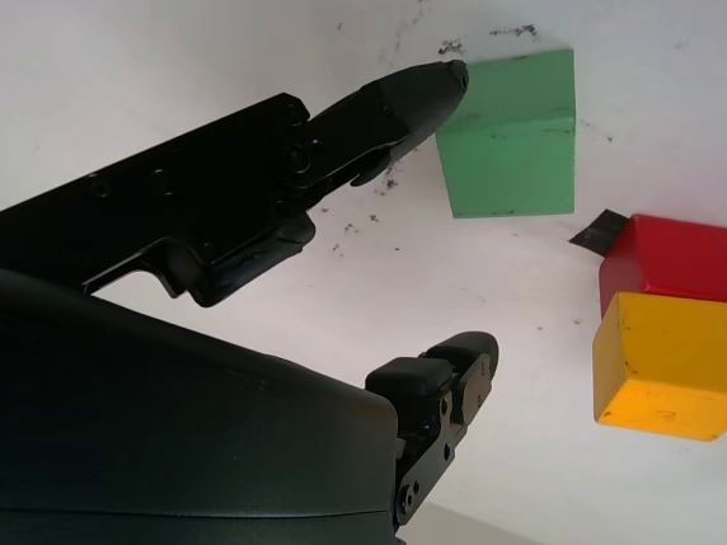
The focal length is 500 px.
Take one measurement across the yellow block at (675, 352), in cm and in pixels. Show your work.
Physical span ~ 6.0 cm
Opposite edges: (666, 433), (681, 299)
Apparent span = sqrt((681 - 666)**2 + (433 - 299)**2) = 135 px
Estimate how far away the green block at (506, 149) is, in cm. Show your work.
Physical span ~ 6.0 cm
Opposite edges: (504, 59), (509, 214)
Apparent span = sqrt((509 - 504)**2 + (214 - 59)**2) = 155 px
Depth = focal length * physical span / apparent span = 500 * 6.0 / 155 = 19.4 cm
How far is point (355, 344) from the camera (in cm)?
41.9
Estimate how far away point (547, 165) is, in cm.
18.1
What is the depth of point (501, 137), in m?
0.18
